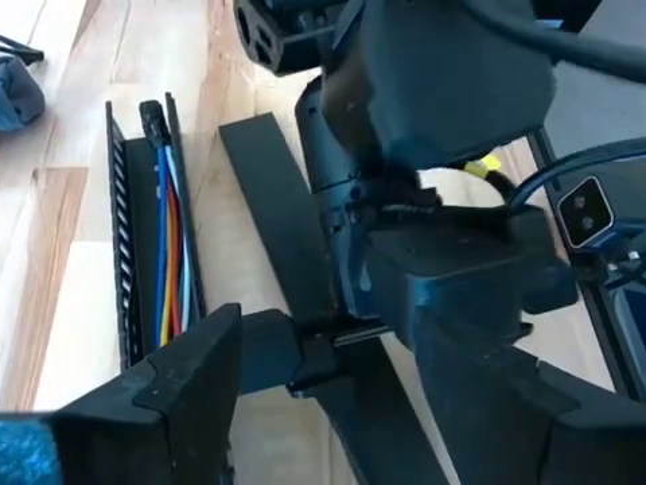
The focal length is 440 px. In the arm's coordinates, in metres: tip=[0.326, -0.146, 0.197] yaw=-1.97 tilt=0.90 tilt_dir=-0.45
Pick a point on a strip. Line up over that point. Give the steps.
Strip: pixel (275, 198)
Spot straight below the gripper: (288, 435)
Gap right in the image ≈ -0.012 m
Gap up in the image ≈ 0.172 m
Image right, in the arm's axes = (cos(yaw), sin(yaw)) = (cos(-1.97), sin(-1.97)) = (-0.389, -0.921)
Image up, in the arm's axes = (-sin(yaw), cos(yaw)) = (0.921, -0.389)
Move = gap right × image right + gap up × image up = -0.012 × (-0.389, -0.921) + 0.172 × (0.921, -0.389) = (0.163, -0.056) m
Target = tip + move = (0.326, -0.146) + (0.163, -0.056) = (0.489, -0.202) m
Length of the move = √(0.163² + (-0.056)²) = 0.172 m
Already lined up (within 0.02 m)? 0.172 ≥ 0.02, so no
